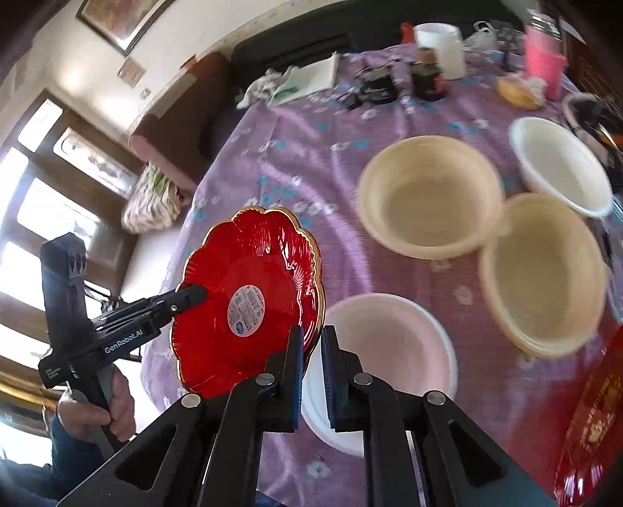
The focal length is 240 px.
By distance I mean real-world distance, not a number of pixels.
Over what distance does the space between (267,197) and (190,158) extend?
3.971 feet

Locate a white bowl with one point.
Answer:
(560, 163)

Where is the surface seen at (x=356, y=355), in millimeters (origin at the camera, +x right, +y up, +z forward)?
(20, -36, 93)

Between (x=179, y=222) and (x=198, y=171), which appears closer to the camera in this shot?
(x=198, y=171)

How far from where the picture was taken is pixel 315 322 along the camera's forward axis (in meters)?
0.125

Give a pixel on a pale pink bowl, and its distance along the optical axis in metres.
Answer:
(389,343), 0.194 metres

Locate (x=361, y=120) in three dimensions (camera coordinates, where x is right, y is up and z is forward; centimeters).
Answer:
(8.8, 24.3, 33.2)

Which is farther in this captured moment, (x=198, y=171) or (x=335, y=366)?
(x=198, y=171)

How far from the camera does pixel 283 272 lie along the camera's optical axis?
0.171 m

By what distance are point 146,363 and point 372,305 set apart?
16.59 inches

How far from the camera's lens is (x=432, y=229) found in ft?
0.739

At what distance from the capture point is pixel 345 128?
339 mm

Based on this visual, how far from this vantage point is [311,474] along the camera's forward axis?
0.591 ft

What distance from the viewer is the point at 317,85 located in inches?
17.20

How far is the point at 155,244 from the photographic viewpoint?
2.048 m

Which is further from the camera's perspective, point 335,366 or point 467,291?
point 467,291

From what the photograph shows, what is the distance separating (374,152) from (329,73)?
1.115ft

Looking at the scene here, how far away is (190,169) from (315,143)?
4.003 ft

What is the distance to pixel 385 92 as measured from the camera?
0.306 metres
